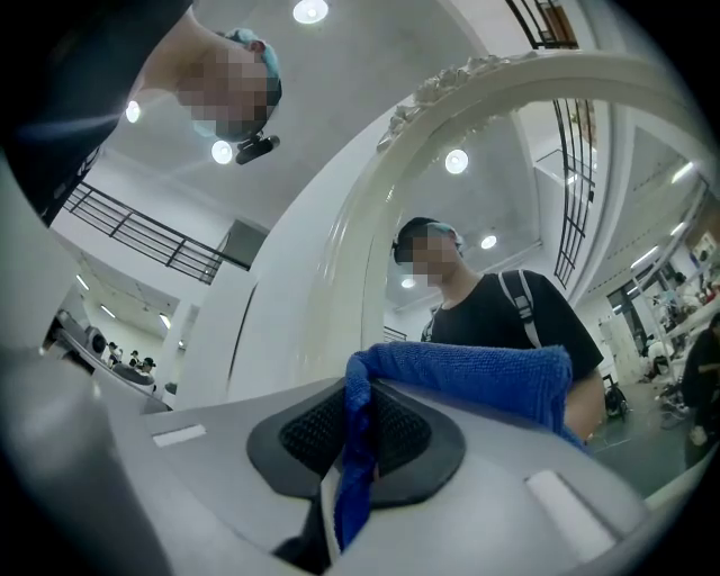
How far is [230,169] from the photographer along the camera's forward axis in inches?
110.72

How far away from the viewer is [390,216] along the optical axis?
201 mm

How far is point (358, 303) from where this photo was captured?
163 mm

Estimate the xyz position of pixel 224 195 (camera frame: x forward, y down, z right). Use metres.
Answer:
(3.182, -2.328, -3.273)

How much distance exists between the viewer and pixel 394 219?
20.3 centimetres

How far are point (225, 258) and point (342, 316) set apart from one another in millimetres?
4209

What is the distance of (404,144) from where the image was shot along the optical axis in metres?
0.188

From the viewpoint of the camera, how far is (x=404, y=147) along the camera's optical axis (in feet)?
0.623

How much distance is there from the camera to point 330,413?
81mm

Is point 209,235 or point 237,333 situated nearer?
point 237,333

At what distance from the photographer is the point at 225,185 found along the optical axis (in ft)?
9.922

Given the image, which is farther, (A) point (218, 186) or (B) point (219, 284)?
(A) point (218, 186)

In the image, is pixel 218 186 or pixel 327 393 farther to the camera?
pixel 218 186

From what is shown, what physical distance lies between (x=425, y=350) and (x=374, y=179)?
0.657 ft

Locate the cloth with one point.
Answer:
(473, 376)

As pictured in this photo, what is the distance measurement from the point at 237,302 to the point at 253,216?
3.864 meters

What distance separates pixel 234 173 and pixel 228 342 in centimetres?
418.7

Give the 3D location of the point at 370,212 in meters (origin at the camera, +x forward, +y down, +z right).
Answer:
(0.189, -0.092, 0.014)
